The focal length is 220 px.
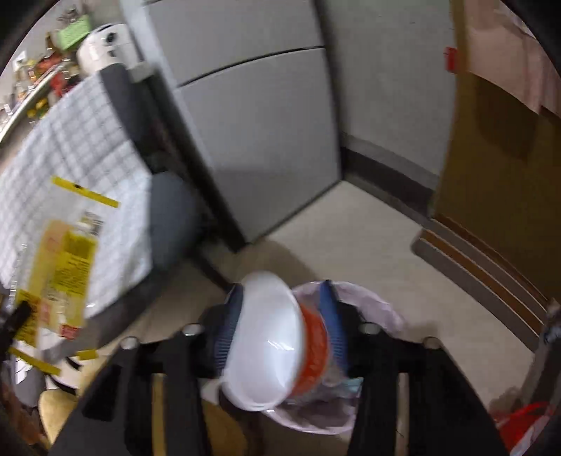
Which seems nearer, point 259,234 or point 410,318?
point 410,318

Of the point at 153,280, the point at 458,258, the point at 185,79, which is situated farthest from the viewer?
the point at 458,258

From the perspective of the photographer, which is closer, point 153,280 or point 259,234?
point 153,280

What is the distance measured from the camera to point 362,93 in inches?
24.43

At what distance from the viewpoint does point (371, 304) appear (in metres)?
0.35

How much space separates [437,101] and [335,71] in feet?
1.32

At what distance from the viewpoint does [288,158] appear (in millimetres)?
701

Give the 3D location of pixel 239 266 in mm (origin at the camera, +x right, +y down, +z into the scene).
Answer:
(-149, 108, 790)

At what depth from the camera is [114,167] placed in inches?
15.52

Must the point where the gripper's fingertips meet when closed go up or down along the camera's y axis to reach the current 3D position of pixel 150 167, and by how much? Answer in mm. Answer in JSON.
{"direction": "up", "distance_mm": 212}

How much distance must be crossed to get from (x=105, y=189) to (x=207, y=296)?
505mm

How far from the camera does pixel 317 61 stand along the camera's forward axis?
0.53m

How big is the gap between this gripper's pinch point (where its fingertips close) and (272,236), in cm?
71.9

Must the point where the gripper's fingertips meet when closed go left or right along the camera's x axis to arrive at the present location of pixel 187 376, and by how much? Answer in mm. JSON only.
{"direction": "left", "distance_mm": 29}

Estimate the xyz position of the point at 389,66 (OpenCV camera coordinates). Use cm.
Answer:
(34.8, -54.1, 45.9)

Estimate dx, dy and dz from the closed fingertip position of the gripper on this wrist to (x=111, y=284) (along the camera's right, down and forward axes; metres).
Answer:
(-0.229, 0.028, 0.093)

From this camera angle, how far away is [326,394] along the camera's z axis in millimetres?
302

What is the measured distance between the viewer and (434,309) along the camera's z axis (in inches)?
20.09

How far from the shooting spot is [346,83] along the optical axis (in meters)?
0.64

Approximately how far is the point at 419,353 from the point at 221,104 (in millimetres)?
589

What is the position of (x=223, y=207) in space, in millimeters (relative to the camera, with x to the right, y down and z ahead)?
(-188, -96, 699)

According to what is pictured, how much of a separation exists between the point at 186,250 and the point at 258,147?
457 millimetres

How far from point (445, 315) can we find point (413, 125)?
2.030 ft

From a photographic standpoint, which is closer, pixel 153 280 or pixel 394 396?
pixel 394 396

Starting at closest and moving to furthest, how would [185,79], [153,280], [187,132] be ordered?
[153,280]
[185,79]
[187,132]

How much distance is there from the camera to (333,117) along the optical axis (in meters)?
0.71

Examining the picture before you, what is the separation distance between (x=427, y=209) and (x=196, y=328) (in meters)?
0.89
